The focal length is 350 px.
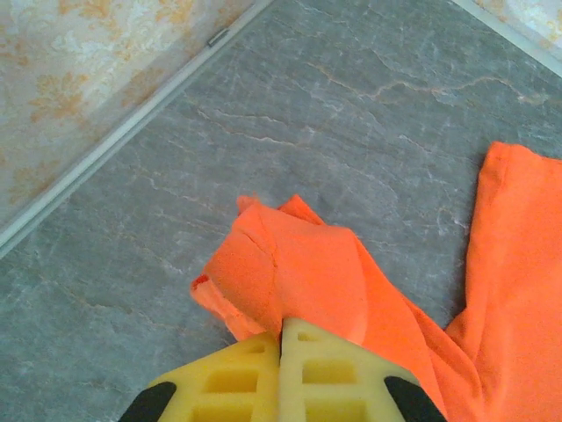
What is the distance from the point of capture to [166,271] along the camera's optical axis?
29.5 cm

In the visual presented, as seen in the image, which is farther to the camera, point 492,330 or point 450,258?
point 450,258

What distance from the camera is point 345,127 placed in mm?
340

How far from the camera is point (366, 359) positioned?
71mm

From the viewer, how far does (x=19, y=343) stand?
274 mm

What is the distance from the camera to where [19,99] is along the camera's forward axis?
26.5cm

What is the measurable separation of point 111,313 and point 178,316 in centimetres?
5.6

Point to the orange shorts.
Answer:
[299,273]

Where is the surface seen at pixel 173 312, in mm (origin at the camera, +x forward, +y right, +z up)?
(288, -86, -84)

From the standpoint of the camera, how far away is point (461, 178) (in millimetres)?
336

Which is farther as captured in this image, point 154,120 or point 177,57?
point 177,57

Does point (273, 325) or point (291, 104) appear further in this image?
point (291, 104)

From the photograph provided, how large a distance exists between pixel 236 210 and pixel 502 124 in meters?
0.288

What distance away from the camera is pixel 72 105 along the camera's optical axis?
1.018ft

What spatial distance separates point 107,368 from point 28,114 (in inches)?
8.51

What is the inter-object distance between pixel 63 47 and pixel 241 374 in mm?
297

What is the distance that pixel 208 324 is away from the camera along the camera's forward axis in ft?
0.942

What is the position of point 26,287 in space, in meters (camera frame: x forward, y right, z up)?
(0.285, -0.208, -0.063)
